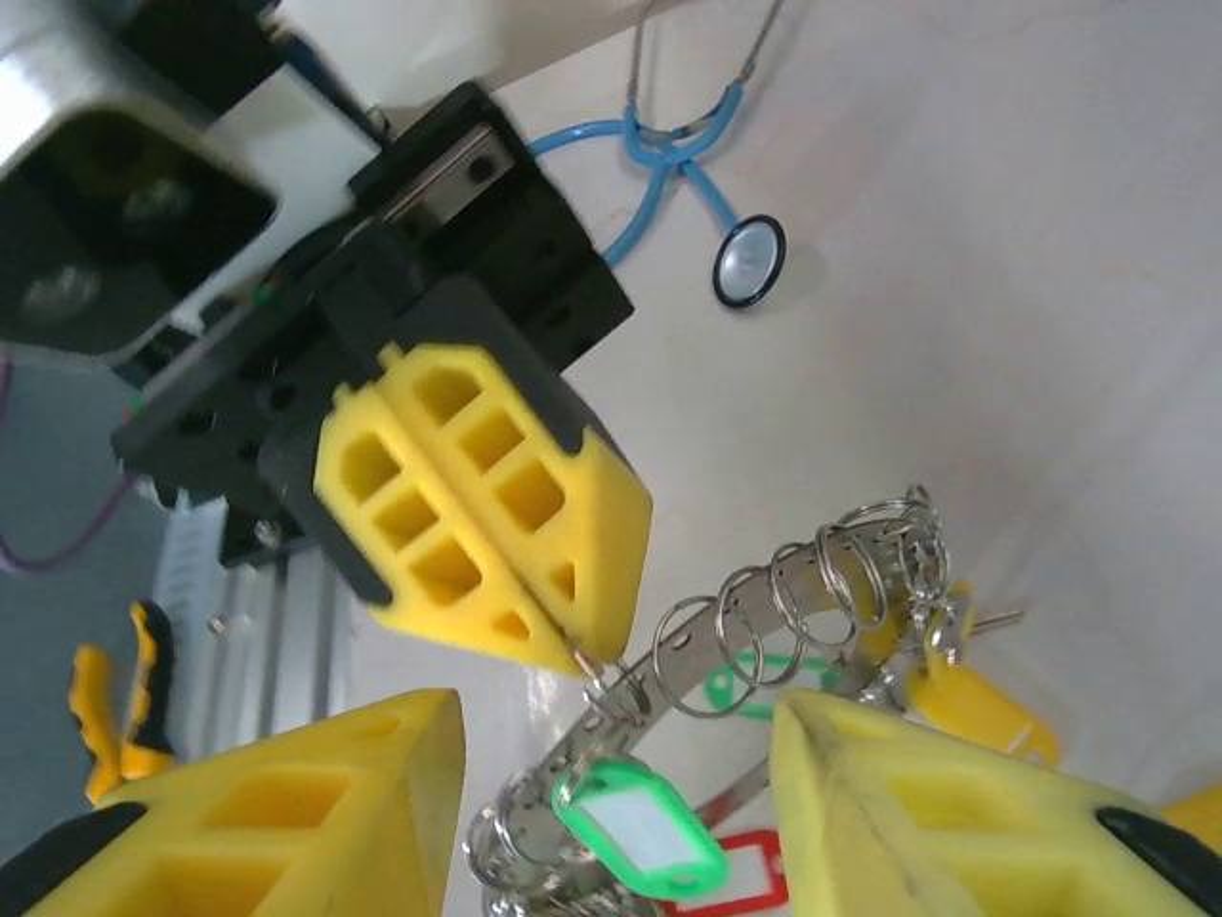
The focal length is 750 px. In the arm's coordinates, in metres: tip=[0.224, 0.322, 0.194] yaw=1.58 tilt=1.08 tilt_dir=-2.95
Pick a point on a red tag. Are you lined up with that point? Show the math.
Red tag: at (757, 881)
Where the gripper would land if lowered vertically: (793, 865)
Error right in the image ≈ -0.012 m
Error up in the image ≈ -0.005 m
Image right, in the arm's axes = (cos(yaw), sin(yaw)) = (cos(1.58), sin(1.58)) = (-0.009, 1.000)
Image up, in the arm's axes = (-sin(yaw), cos(yaw)) = (-1.000, -0.009)
Move = error right × image right + error up × image up = -0.012 × (-0.009, 1.000) + (-0.005) × (-1.000, -0.009) = (0.005, -0.012) m
Target = tip + move = (0.224, 0.322) + (0.005, -0.012) = (0.229, 0.310) m
Length of the move = √(0.005² + (-0.012)²) = 0.013 m
Lined up (within 0.02 m)? 0.013 < 0.02, so yes
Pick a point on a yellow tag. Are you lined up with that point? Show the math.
Yellow tag: at (976, 707)
Where the gripper would land if lowered vertically: (793, 865)
Error right in the image ≈ 0.064 m
Error up in the image ≈ 0.042 m
Image right, in the arm's axes = (cos(yaw), sin(yaw)) = (cos(1.58), sin(1.58)) = (-0.009, 1.000)
Image up, in the arm's axes = (-sin(yaw), cos(yaw)) = (-1.000, -0.009)
Move = error right × image right + error up × image up = 0.064 × (-0.009, 1.000) + 0.042 × (-1.000, -0.009) = (-0.043, 0.064) m
Target = tip + move = (0.224, 0.322) + (-0.043, 0.064) = (0.181, 0.386) m
Length of the move = √((-0.043)² + 0.064²) = 0.077 m
Lined up (within 0.02 m)? 0.077 ≥ 0.02, so no
